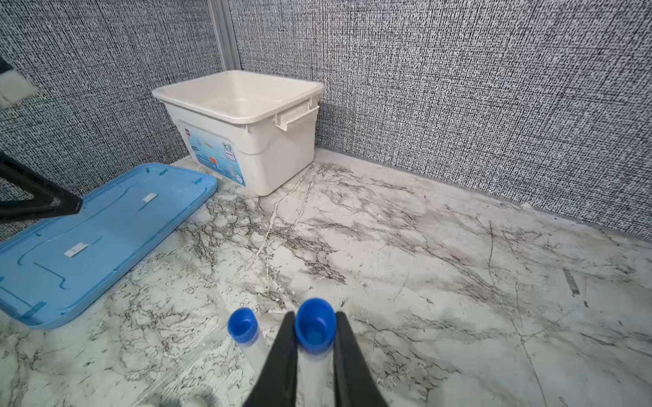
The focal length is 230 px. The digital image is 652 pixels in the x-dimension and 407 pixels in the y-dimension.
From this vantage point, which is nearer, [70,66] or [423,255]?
[423,255]

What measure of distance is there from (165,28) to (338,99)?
46.5 cm

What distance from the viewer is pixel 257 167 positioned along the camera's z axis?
43.0 cm

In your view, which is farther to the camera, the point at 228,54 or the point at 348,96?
the point at 228,54

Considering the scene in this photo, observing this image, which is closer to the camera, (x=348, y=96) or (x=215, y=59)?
(x=348, y=96)

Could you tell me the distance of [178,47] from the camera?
0.607 m

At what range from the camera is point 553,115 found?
394 millimetres

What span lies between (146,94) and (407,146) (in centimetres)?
66.6

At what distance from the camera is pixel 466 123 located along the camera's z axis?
1.549 feet

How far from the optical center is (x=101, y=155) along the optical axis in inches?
21.24

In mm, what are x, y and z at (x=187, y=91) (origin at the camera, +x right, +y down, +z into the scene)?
(-311, -235, 555)

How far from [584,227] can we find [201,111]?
0.688 metres

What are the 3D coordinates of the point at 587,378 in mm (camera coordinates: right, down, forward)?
(283, 179, 238)

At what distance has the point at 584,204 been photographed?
420 mm

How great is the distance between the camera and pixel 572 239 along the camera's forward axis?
0.372 m

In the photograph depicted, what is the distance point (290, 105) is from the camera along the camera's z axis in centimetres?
41.0

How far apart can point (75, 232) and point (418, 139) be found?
715 millimetres
